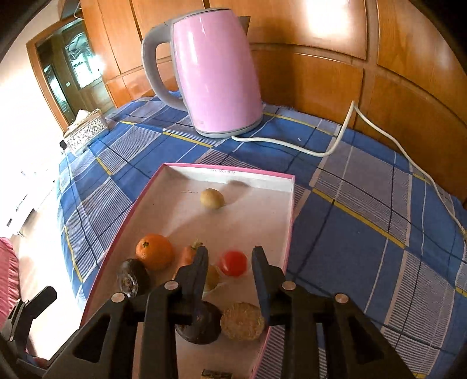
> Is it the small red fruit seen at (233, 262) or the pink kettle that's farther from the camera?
The pink kettle.
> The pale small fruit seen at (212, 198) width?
Roughly 2.8 cm.
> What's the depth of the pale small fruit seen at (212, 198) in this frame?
Roughly 20.4 cm.
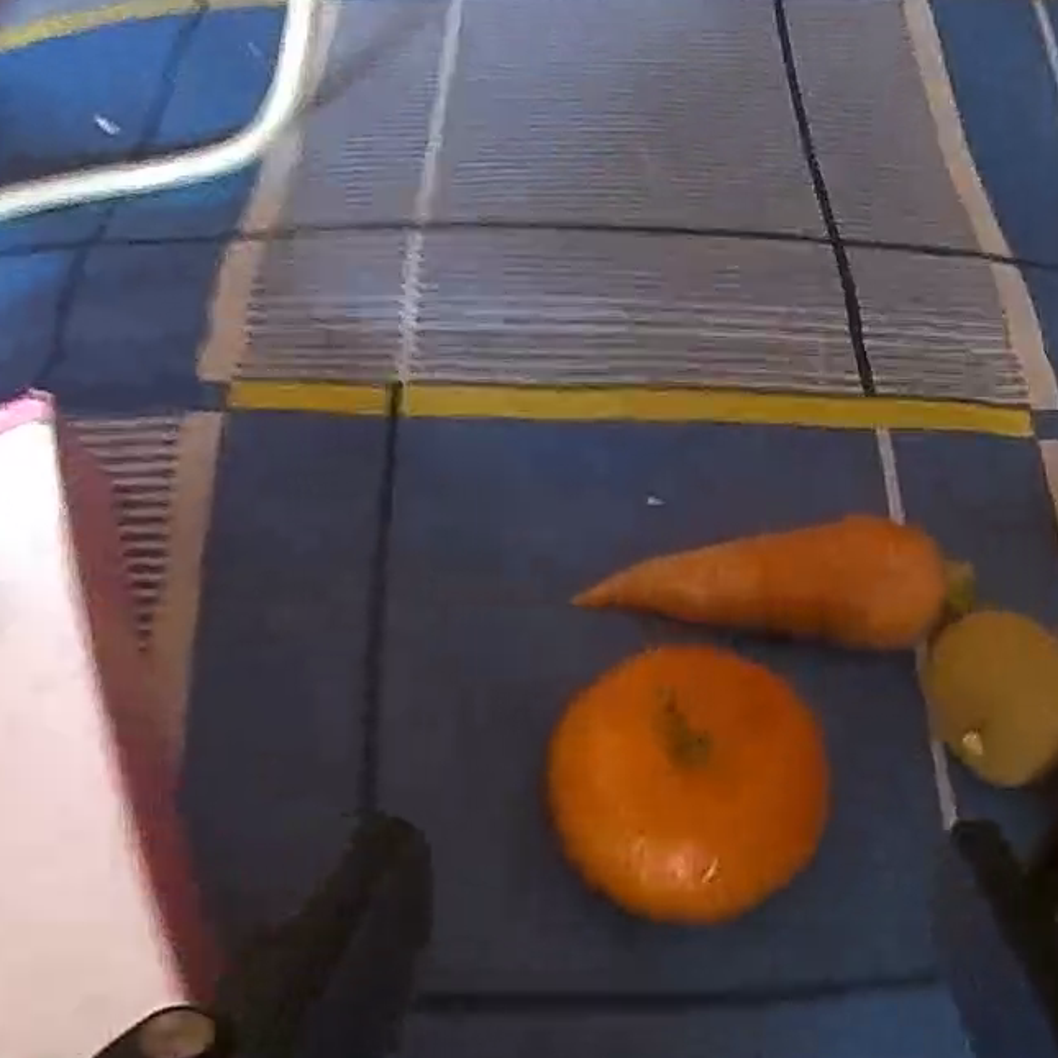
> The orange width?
Roughly 3.8 cm.
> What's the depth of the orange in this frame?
Roughly 12.6 cm.
